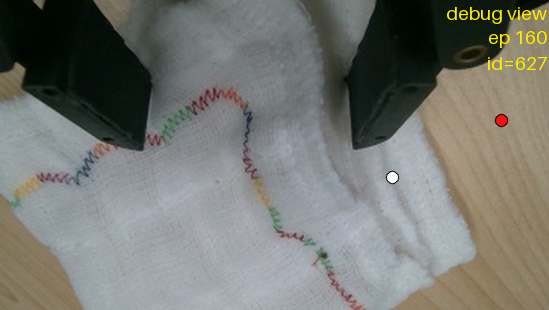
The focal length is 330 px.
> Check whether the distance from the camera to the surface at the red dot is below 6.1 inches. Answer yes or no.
Yes.
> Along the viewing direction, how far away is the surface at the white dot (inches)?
Approx. 4.6 inches.
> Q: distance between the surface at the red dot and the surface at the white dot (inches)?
Approx. 1.7 inches.
